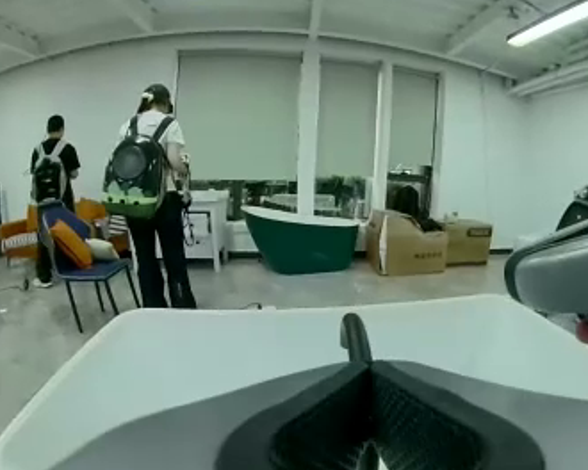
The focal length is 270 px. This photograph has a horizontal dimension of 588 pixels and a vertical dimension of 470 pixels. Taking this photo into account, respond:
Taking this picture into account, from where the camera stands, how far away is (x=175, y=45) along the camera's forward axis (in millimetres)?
2929

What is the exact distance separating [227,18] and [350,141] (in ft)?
6.746

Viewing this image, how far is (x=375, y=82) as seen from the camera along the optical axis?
3074mm

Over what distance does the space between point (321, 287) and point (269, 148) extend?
1831 millimetres

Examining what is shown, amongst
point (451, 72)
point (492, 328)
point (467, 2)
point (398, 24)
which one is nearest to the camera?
point (492, 328)

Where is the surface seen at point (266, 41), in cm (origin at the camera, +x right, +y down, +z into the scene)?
(-43.1, -228.5, 289.3)

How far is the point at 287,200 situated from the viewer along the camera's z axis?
3.428 metres

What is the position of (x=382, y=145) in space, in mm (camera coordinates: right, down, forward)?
(1067, -1144, 3154)

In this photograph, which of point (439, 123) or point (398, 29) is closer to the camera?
point (398, 29)

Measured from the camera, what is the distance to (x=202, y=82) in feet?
10.242

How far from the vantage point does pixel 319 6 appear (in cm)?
214.3

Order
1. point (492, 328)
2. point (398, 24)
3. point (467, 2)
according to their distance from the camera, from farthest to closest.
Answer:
point (398, 24)
point (467, 2)
point (492, 328)

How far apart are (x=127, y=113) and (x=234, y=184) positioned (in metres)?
1.622

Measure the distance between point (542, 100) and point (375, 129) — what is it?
2656 mm

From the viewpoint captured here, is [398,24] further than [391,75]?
No

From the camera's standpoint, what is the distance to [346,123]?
319.5 cm

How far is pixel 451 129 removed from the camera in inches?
120.48

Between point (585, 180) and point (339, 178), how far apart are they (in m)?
3.232

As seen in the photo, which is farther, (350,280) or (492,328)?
(350,280)

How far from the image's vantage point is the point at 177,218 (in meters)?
1.746

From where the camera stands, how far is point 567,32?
151.8 cm

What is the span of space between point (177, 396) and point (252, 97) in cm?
318.8

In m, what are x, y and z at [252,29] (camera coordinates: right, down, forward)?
(-0.579, -2.286, 2.679)
